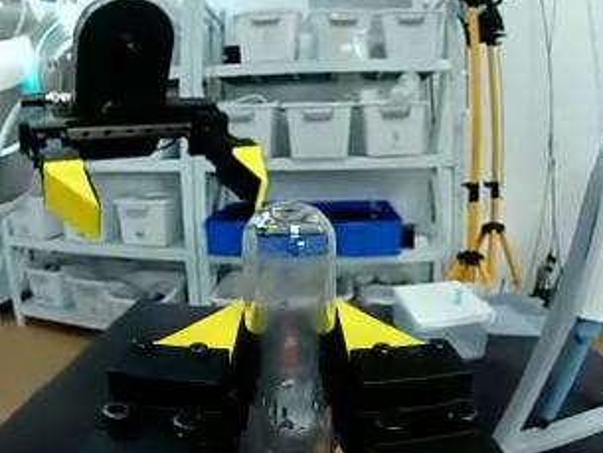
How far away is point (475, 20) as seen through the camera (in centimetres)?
146.2

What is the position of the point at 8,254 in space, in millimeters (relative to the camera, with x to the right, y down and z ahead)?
(-1650, 230, 1954)

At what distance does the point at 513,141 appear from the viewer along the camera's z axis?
2.215m

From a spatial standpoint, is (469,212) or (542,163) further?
(542,163)

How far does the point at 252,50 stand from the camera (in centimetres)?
168.6

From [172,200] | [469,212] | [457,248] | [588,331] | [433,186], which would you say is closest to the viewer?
[588,331]

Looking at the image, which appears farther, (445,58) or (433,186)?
(433,186)

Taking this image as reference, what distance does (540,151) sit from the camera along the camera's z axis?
2.217 metres

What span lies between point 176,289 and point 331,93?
50.10 inches

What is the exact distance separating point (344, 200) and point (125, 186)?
1285 mm

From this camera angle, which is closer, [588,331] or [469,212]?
[588,331]

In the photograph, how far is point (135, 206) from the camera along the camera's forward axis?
1863 millimetres

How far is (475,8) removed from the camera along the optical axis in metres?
1.451

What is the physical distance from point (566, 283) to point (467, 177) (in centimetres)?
155.5

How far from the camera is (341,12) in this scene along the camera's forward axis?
1.651 meters

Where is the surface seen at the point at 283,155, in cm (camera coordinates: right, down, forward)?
(-7.9, -31.3, 182.1)

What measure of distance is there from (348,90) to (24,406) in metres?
2.032

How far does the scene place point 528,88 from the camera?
2.148 meters

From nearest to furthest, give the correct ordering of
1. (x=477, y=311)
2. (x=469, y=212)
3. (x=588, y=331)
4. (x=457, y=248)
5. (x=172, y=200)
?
(x=588, y=331)
(x=477, y=311)
(x=469, y=212)
(x=457, y=248)
(x=172, y=200)

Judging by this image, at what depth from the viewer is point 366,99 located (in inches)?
65.10

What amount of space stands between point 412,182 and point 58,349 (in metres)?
2.130

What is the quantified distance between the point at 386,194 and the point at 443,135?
481 millimetres

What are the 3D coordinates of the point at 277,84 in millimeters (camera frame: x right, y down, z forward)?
(-125, -743, 2096)
